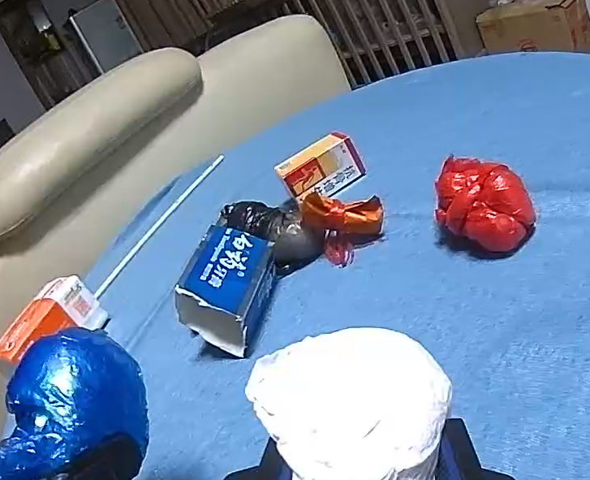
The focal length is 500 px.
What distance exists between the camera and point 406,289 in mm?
339

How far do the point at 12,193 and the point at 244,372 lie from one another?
560mm

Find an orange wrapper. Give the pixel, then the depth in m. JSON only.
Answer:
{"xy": [344, 217], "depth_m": 0.405}

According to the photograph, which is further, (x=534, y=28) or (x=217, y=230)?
(x=534, y=28)

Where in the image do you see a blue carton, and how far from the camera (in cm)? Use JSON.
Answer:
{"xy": [226, 286], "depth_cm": 36.5}

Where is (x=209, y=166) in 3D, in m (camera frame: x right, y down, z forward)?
(-0.153, -0.132, 0.879)

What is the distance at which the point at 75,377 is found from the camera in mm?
189

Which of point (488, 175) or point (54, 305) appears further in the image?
point (54, 305)

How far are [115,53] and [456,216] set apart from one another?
4.686 meters

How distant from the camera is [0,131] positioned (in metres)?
3.806

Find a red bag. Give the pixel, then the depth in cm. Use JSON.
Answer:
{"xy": [482, 205], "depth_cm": 31.6}

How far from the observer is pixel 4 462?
15.9cm

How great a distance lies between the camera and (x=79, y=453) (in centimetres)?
17.1

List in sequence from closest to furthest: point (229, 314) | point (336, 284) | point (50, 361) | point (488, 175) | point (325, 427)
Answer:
point (325, 427), point (50, 361), point (488, 175), point (229, 314), point (336, 284)

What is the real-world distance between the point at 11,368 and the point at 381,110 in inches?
22.92

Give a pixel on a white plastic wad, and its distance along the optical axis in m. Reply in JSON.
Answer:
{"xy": [352, 428], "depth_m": 0.094}

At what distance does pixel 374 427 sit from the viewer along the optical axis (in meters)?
0.094

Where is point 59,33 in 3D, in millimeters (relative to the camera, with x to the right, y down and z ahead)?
(-2315, -2024, 4170)

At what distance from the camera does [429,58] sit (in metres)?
2.149

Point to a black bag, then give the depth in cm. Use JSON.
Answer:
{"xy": [279, 229], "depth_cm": 42.6}

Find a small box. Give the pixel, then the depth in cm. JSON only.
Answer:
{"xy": [320, 164], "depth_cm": 51.2}

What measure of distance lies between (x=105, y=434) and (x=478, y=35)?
2.395m

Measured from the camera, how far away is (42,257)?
0.749 m
